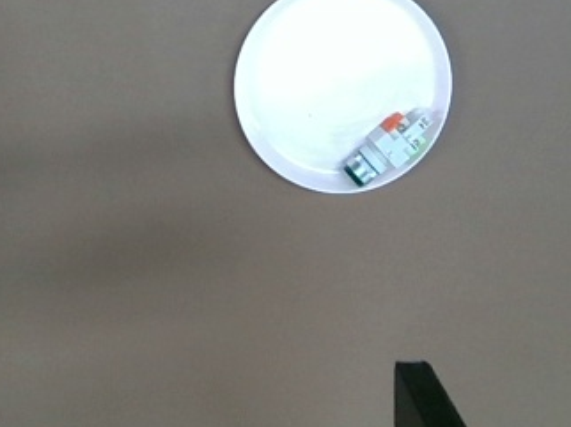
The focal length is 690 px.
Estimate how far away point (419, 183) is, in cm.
61.3
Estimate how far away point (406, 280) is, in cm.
62.7
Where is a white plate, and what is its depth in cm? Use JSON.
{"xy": [343, 54], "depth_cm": 59.2}
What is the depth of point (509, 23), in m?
0.591
